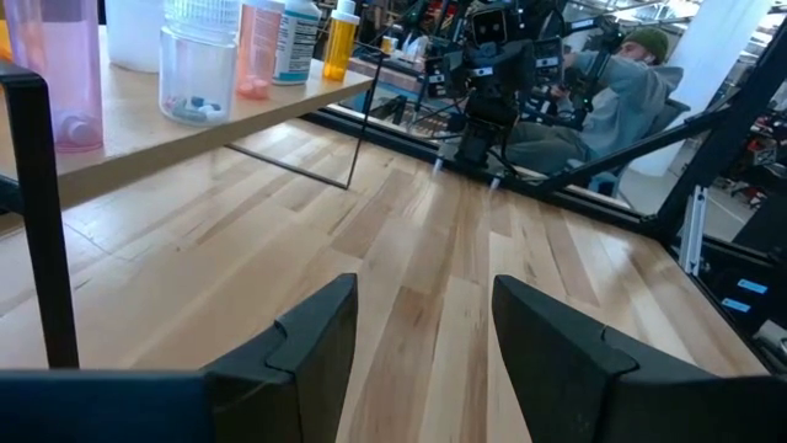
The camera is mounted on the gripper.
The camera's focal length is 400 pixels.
range to the large white labelled bottle seen at (293, 41) from gripper tips: 27 centimeters
fingers to the orange white-capped bottle seen at (261, 22) forward along the approach axis: 18 centimeters
Wrist-cam up/down from the gripper's centerline toward the orange white-capped bottle seen at (261, 22): up
